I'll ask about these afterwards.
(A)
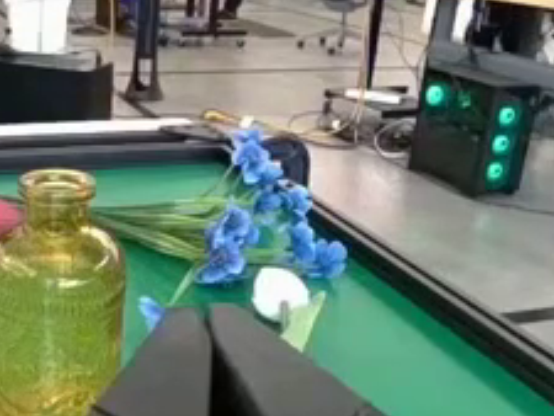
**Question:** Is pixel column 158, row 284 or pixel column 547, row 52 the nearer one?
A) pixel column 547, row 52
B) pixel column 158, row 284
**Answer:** B

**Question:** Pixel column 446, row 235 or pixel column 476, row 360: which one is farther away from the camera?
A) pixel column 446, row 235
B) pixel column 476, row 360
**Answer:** A

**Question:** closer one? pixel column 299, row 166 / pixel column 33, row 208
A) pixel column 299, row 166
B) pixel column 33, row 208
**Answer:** B

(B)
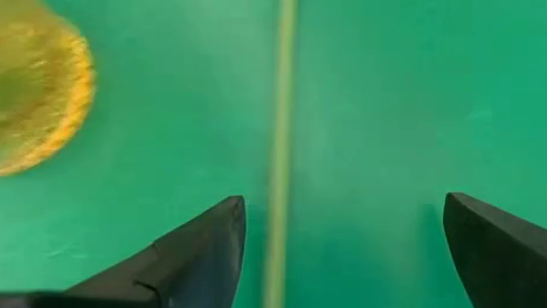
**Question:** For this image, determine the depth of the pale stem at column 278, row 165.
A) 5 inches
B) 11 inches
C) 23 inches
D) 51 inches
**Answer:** A

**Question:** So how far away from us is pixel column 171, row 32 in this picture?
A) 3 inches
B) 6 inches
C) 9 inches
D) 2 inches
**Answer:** B

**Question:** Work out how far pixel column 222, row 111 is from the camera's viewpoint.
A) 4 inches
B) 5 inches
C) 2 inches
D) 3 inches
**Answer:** B

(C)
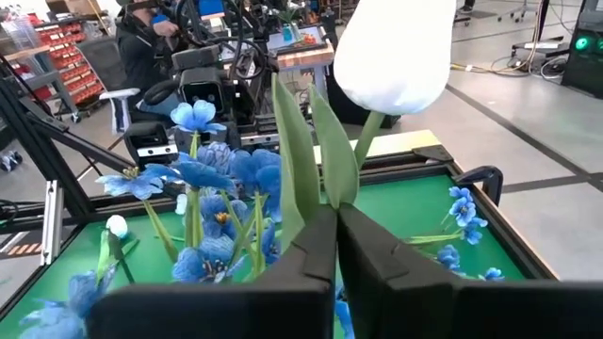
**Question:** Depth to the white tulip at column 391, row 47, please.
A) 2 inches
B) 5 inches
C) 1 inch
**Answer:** B

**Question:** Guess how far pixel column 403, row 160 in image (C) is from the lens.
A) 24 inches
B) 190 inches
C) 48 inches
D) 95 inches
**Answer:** A

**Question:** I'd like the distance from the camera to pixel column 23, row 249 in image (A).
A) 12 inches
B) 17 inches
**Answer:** A

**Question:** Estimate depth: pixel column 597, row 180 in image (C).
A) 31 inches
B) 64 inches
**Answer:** B

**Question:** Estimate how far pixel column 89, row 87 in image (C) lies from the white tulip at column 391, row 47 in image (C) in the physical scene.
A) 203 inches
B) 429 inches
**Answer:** A

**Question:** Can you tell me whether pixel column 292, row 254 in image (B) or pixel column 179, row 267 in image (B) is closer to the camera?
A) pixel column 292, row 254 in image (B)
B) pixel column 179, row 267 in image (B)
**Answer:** B

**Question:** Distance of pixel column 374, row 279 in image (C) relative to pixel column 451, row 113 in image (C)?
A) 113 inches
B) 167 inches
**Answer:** A

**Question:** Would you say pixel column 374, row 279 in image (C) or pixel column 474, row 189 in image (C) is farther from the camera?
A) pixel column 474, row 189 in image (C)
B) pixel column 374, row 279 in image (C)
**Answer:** A

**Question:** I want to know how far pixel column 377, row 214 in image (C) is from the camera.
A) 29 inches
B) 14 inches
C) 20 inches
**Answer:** C

